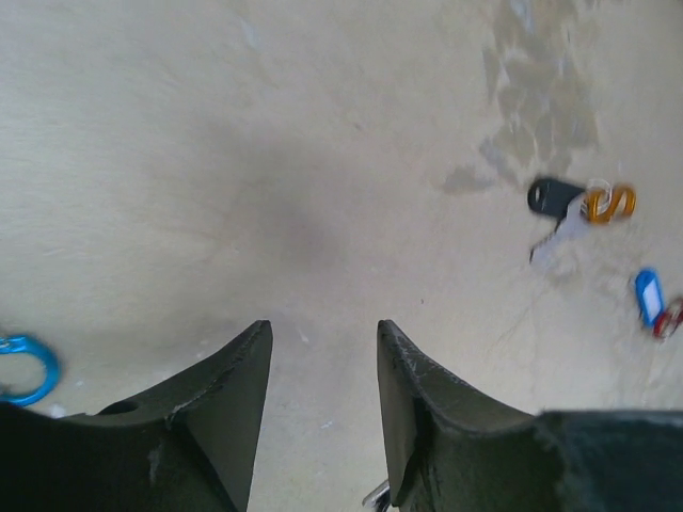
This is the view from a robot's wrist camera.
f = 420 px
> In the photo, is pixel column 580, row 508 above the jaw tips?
No.
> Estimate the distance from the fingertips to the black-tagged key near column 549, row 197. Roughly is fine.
My estimate: 16 cm.
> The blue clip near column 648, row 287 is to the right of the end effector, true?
Yes
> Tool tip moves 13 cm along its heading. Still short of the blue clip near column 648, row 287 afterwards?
No
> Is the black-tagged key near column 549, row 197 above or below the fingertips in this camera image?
In the camera image, the black-tagged key near column 549, row 197 is above the fingertips.
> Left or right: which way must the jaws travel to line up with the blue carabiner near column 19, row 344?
I'd say left.
